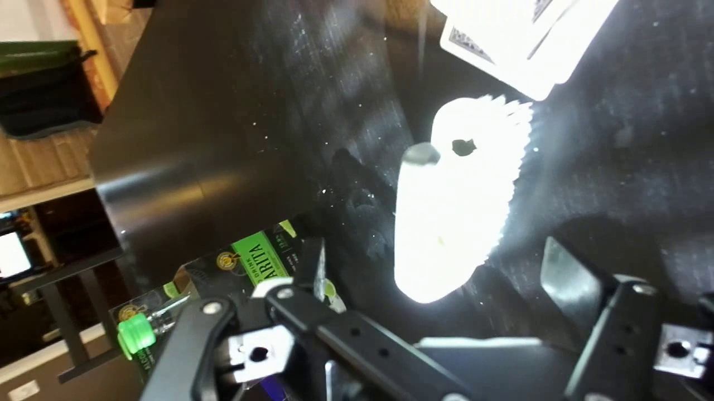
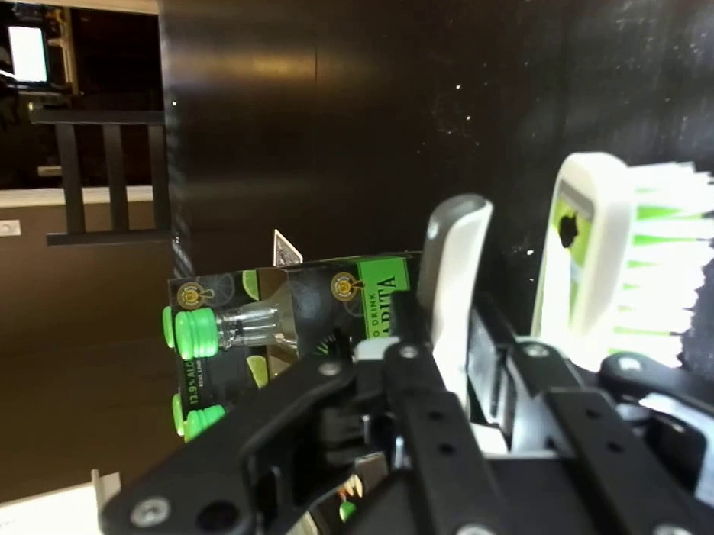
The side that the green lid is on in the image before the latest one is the left.
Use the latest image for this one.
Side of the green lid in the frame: left.
